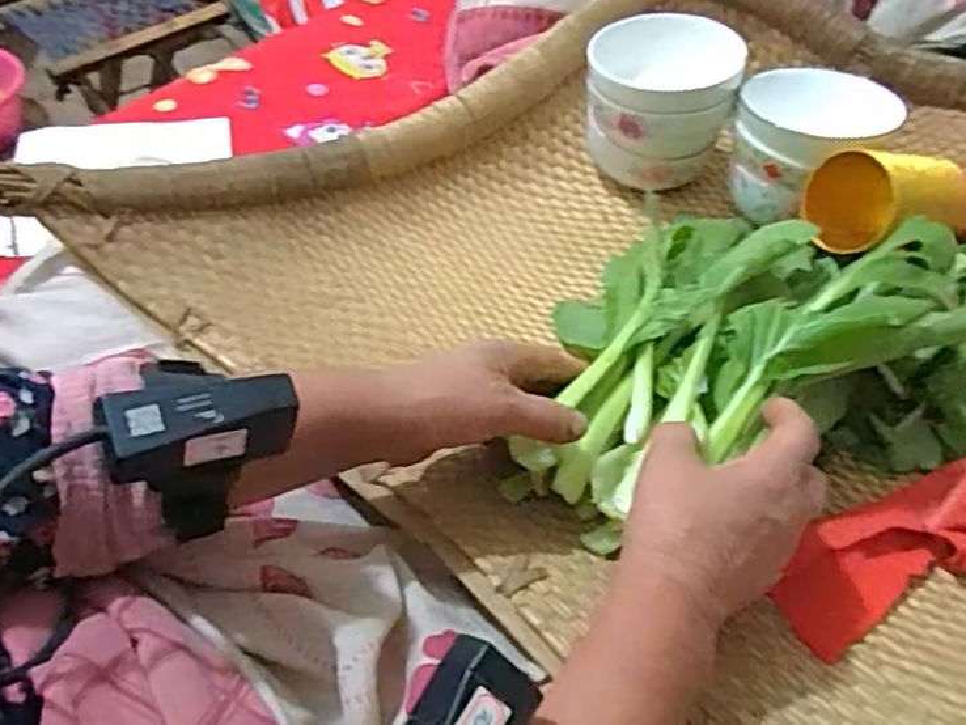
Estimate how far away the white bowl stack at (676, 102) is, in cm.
71.3
